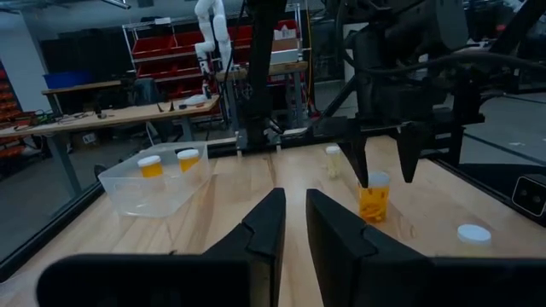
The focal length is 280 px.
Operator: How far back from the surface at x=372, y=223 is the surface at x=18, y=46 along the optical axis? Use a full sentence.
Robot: Seen from the camera, the surface at x=18, y=46 lies further off than the surface at x=372, y=223 by about 378.2 cm.
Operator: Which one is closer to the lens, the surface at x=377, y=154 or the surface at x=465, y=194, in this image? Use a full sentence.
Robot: Checking the surface at x=377, y=154 against the surface at x=465, y=194, the one with less depth is the surface at x=465, y=194.
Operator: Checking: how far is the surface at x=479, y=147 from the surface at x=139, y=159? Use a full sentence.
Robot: In the real scene, the surface at x=479, y=147 and the surface at x=139, y=159 are separated by 321.3 cm, point to point.
